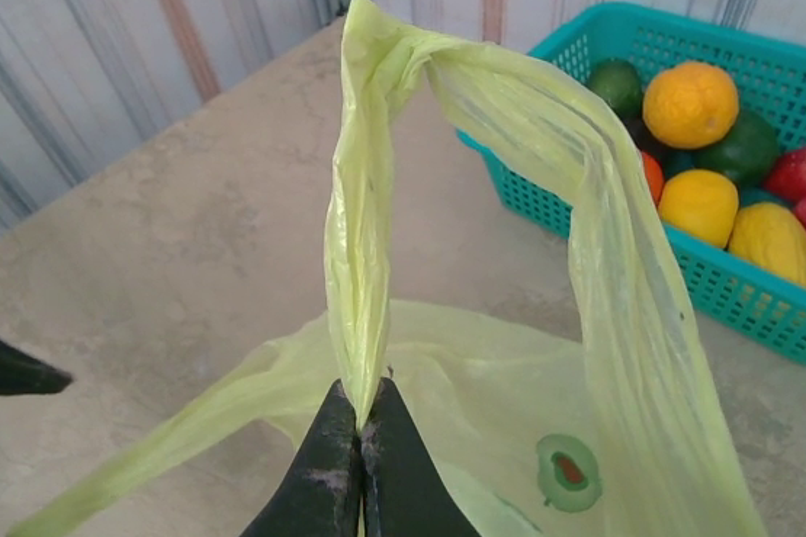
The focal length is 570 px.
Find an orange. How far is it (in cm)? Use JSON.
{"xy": [690, 99], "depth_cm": 46.7}
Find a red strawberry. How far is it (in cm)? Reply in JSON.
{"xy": [798, 174], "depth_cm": 48.1}
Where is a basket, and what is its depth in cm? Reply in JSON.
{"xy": [777, 74], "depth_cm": 50.4}
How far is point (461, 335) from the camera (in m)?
0.474
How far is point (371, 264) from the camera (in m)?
0.080
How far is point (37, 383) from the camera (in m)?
0.243
